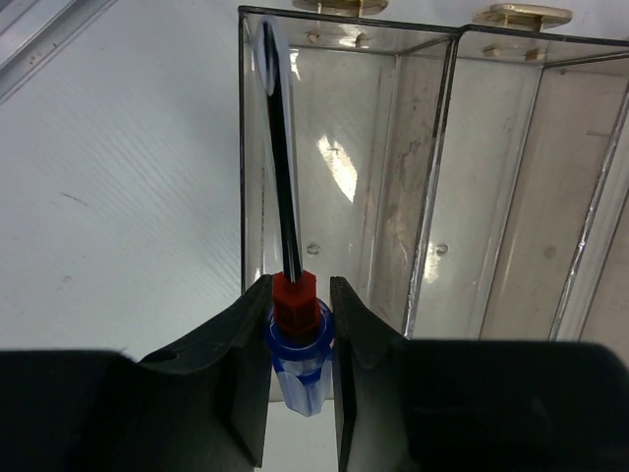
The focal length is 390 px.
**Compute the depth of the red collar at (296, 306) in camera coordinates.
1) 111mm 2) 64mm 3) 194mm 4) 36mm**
1)

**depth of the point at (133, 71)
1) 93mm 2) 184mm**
2)

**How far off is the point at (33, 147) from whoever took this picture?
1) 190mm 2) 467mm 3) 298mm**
1)

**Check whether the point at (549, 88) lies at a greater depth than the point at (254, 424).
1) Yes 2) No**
1)

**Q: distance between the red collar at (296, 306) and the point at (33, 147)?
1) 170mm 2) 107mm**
1)

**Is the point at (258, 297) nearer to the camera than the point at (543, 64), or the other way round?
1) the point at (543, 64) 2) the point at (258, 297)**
2)

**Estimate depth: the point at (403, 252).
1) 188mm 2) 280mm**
1)

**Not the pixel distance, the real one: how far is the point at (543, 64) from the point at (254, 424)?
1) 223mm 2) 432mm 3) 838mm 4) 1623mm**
1)

